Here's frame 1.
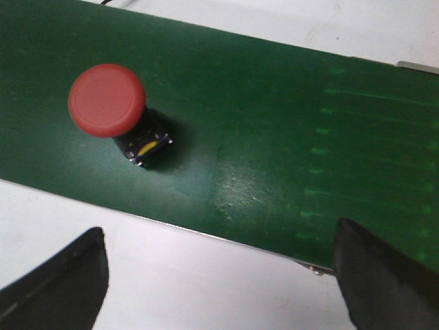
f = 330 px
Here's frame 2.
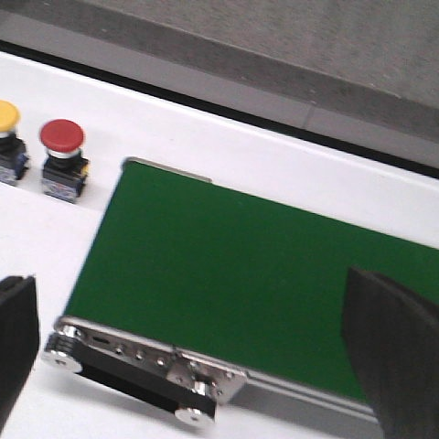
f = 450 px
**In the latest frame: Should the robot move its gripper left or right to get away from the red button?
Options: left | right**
right

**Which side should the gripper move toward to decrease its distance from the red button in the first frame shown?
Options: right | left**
left

